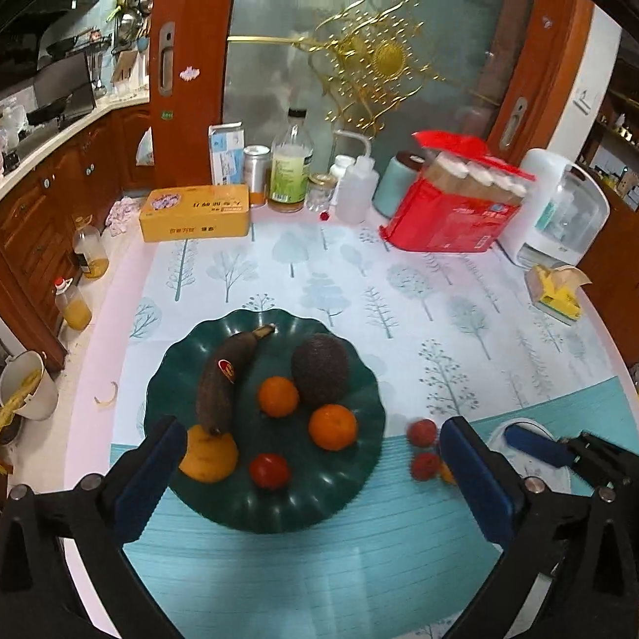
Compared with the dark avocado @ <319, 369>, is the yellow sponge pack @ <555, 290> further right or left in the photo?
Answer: right
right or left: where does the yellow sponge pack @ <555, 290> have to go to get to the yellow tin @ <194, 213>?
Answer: left
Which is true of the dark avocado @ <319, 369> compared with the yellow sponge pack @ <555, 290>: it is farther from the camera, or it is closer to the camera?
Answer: closer
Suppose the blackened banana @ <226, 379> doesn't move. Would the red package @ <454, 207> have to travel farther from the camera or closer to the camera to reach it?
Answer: closer
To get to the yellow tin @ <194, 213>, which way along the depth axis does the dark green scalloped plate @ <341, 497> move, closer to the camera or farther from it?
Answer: farther
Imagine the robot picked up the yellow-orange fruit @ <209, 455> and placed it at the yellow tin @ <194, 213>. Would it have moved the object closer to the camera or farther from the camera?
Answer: farther
